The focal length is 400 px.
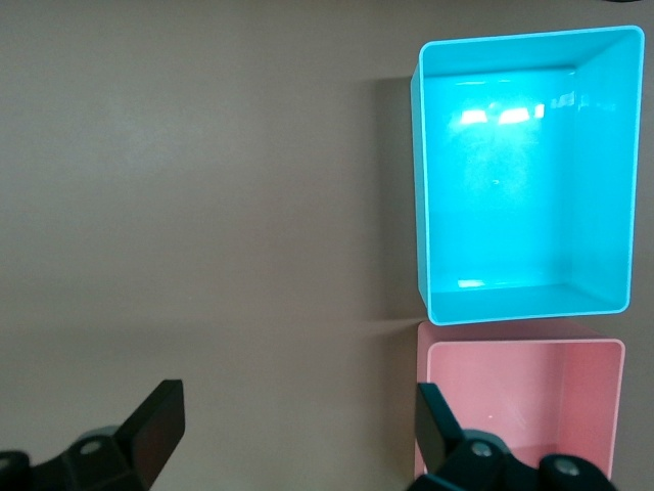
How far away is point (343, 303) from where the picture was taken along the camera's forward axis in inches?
22.11

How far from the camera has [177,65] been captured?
0.51 metres

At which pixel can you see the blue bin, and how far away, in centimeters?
[598,164], 49.3 centimeters

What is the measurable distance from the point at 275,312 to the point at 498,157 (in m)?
0.38

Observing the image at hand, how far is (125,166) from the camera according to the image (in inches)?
20.71

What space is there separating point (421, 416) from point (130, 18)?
0.58 m

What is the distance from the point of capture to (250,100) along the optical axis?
1.685ft

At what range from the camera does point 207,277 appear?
55.2 centimetres

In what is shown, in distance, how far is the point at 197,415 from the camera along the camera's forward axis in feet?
1.93

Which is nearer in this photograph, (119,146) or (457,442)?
(457,442)

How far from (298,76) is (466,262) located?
342 millimetres

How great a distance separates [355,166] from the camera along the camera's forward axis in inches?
20.86

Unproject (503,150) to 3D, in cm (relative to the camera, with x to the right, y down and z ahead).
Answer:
(23.8, -13.2, 54.0)

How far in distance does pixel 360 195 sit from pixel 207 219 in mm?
209

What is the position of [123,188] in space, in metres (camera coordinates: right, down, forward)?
(-0.279, -0.079, 0.531)

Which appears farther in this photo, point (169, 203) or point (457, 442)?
point (169, 203)

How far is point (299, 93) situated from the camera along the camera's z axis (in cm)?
51.3

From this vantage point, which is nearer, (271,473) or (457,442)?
(457,442)
